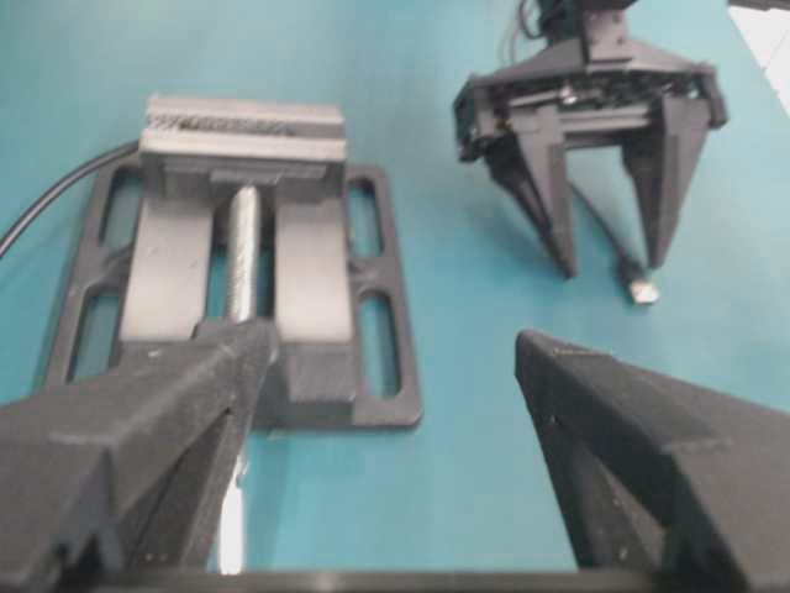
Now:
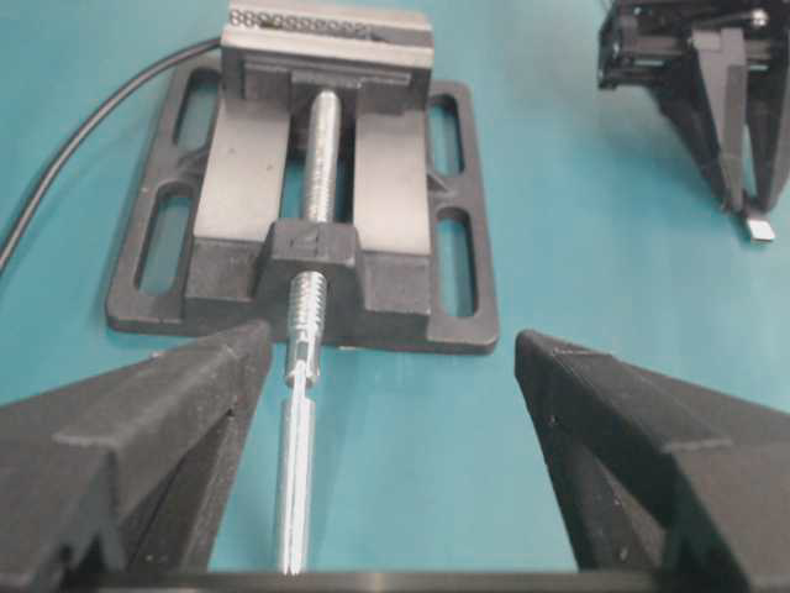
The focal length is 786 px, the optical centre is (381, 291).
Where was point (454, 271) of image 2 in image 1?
[378, 351]
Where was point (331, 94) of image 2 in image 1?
[249, 191]
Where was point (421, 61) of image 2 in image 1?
[334, 153]
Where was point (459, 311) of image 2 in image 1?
[384, 392]
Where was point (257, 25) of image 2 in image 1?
[175, 127]
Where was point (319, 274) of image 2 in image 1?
hidden
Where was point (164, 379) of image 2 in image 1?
on the gripper
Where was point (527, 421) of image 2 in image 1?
[453, 495]
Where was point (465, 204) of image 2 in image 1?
[386, 284]
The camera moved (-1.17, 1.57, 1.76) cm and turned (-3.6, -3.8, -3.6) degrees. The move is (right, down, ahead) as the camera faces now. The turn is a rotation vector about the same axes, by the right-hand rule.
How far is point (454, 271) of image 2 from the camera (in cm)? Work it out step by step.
In image 1: (378, 351)
Lens distortion: small
Without the rotation = (378, 351) rotated by (3.6, 3.8, 3.6) degrees = (428, 303)
Disparity in y = 303 − 271 = 32 px
Pixels from centre = 303 − 291 = 12 px
Depth = (focal length × move down − pixels from centre × move ahead) ÷ disparity = (786 × 1.57 − 12 × 1.76) ÷ 32 = (1234.02 − 21.12) ÷ 32 = 1212.9 ÷ 32 = 37.9 cm
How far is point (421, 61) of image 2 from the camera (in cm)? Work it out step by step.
In image 1: (334, 153)
Lens distortion: small
Without the rotation = (334, 153) rotated by (3.6, 3.8, 3.6) degrees = (396, 101)
Disparity in y = 101 − 61 = 40 px
Pixels from centre = 101 − 291 = -190 px
Depth = (focal length × move down − pixels from centre × move ahead) ÷ disparity = (786 × 1.57 − (-190) × 1.76) ÷ 40 = (1234.02 − (-334.4)) ÷ 40 = 1568.42 ÷ 40 = 39.2 cm
